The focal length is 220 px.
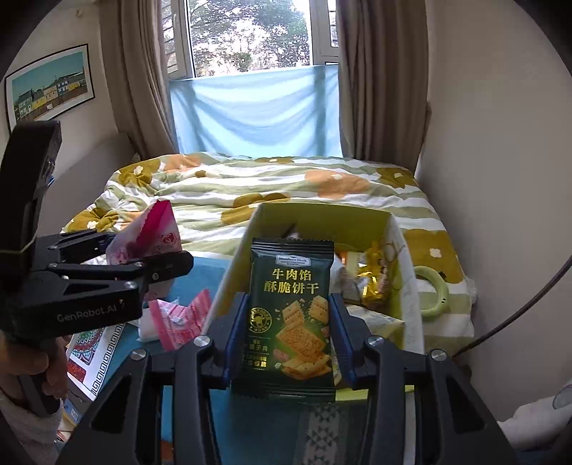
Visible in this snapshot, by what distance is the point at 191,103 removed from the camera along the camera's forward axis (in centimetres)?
127.2

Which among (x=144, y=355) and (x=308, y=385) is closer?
(x=144, y=355)

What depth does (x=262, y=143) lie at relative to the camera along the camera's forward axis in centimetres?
146.8

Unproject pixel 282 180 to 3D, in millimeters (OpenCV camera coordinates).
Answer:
(-21, -300, 1017)

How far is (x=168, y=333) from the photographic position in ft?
0.926

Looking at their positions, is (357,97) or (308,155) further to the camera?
(308,155)

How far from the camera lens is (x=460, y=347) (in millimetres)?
456

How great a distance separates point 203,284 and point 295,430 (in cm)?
33.2

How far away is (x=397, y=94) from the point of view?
3.206 feet

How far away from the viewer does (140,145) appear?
4.304 feet

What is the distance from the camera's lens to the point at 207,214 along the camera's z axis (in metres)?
0.927

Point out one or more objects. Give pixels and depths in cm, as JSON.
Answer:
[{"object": "dark-green cracker packet", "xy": [291, 314], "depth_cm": 10.1}]

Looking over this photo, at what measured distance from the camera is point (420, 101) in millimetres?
939

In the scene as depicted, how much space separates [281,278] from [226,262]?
408mm

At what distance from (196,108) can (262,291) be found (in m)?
1.708

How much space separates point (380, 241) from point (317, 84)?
4.196 feet

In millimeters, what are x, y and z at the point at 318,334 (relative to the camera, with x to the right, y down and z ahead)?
(15, 43, 96)

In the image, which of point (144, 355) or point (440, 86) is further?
point (440, 86)
